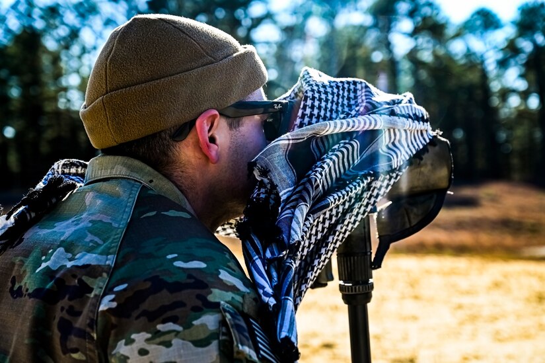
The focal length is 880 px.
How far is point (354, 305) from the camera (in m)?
1.11
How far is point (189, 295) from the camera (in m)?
0.80
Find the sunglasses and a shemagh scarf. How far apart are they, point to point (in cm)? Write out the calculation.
Sunglasses: pixel (252, 108), depth ≈ 101.7 cm
Shemagh scarf: pixel (323, 185), depth ≈ 100.4 cm
Gap in the image plane ≈ 12.0 cm
Depth gap = 101.7 - 100.4 = 1.3 cm
Straight-line distance = √(gap in the image plane² + depth gap²) = √(12.0² + 1.3²) = 12.1 cm
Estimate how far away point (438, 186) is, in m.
1.13
